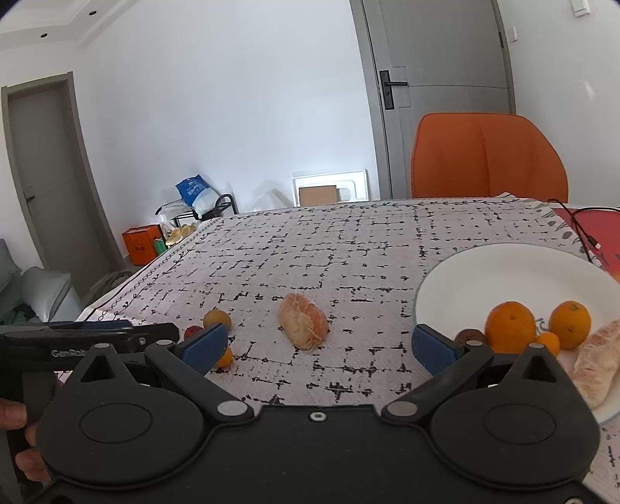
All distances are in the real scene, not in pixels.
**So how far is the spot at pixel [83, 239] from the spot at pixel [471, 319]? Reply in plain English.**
I'd say 2810 millimeters.

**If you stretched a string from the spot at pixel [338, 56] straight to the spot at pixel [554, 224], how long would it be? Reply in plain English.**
Looks like 1537 millimeters.

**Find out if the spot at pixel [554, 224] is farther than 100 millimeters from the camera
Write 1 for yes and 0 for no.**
1

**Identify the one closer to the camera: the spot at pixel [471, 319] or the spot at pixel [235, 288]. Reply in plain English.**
The spot at pixel [471, 319] is in front.

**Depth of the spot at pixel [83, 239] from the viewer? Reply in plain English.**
About 1937 millimeters.

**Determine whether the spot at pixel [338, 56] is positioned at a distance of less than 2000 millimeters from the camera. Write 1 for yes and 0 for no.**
1

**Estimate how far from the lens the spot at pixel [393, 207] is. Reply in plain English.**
487 millimeters from the camera.

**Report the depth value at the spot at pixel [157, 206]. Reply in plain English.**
2173 millimeters, roughly.

